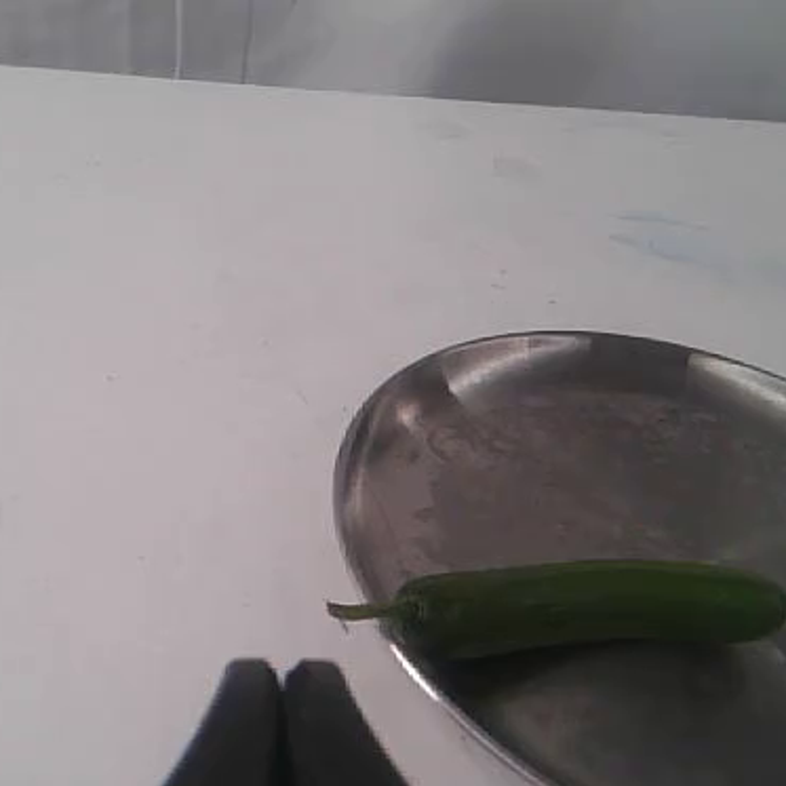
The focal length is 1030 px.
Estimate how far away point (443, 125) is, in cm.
69.3
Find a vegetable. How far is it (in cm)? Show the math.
Pixel: (588, 607)
Endpoints: (347, 622), (784, 594)
Apparent span = sqrt((784 - 347)**2 + (622 - 594)**2) = 438 px
Physical span ~ 13.3 cm
Distance = focal length * physical span / apparent span = 1030 * 13.3 / 438 = 31.3 cm
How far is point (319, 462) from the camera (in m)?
0.37
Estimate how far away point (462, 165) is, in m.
0.64
